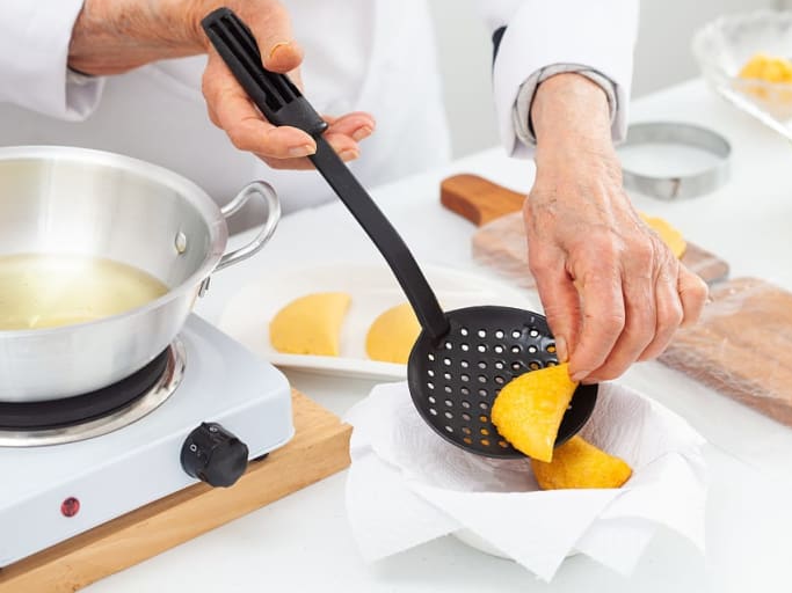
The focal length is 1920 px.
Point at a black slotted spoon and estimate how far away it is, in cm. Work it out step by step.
Pixel: (442, 341)
Opposite edges: (212, 14), (557, 441)
Span in pixels = sqrt((557 - 212)**2 + (441 - 14)**2) = 549 px
True span ~ 32.5 cm
Distance = focal length * true span / span in pixels = 1920 * 32.5 / 549 = 113.7 cm
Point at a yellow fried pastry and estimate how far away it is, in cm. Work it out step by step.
Pixel: (581, 468)
Opposite edges: (530, 465), (632, 470)
Span in pixels = sqrt((632 - 530)**2 + (470 - 465)**2) = 102 px
True span ~ 5.8 cm
Distance = focal length * true span / span in pixels = 1920 * 5.8 / 102 = 109.2 cm
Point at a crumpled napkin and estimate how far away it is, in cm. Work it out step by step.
Pixel: (509, 493)
Opposite edges: (349, 483), (704, 490)
Span in pixels = sqrt((704 - 349)**2 + (490 - 483)**2) = 355 px
True span ~ 19.5 cm
Distance = focal length * true span / span in pixels = 1920 * 19.5 / 355 = 105.5 cm
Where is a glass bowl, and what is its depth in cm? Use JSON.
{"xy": [783, 41], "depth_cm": 173.5}
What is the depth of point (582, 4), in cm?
130.1
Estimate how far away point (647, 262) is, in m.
1.12
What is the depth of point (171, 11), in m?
1.24
